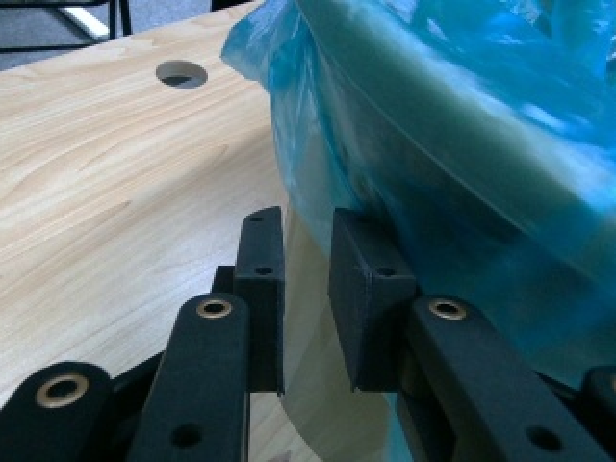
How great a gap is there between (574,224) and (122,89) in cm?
37.7

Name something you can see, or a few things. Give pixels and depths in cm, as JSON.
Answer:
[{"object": "round bin", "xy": [474, 181], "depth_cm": 8.0}]

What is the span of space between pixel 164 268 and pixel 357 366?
0.200 metres

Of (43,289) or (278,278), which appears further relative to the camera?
(43,289)

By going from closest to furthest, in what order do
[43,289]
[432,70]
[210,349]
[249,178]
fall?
1. [210,349]
2. [432,70]
3. [43,289]
4. [249,178]

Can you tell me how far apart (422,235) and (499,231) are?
1.6cm

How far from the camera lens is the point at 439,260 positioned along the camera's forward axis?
0.315 feet

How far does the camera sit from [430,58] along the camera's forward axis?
8.2 cm

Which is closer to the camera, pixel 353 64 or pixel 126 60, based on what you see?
pixel 353 64

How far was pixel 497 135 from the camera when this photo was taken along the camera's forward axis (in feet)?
0.252

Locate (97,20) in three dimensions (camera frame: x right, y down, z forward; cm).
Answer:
(-77.4, -77.6, 146.0)

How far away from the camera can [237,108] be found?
14.98 inches

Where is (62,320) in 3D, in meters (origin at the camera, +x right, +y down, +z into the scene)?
(-0.136, 0.050, 0.219)

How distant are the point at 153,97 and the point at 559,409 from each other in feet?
1.244

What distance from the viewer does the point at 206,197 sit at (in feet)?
0.994

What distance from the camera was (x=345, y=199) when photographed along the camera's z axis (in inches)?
4.44

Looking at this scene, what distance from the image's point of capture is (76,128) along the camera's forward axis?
12.42 inches

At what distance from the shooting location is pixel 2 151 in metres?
0.282
